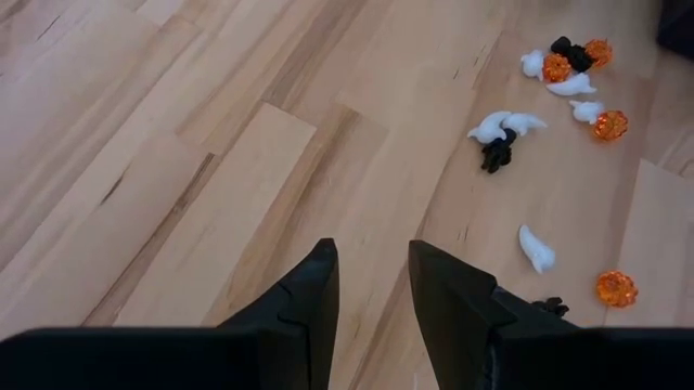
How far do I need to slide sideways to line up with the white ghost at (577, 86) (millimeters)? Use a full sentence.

The side offset from the fingertips to the white ghost at (577, 86) works out to 171 mm to the right.

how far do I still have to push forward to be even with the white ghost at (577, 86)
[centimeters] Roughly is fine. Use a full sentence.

The fingertips would draw even with the white ghost at (577, 86) after a forward move of 19 cm.

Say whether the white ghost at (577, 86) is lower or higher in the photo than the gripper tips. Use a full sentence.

The white ghost at (577, 86) is higher in the photo.

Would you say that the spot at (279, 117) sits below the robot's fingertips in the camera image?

No.

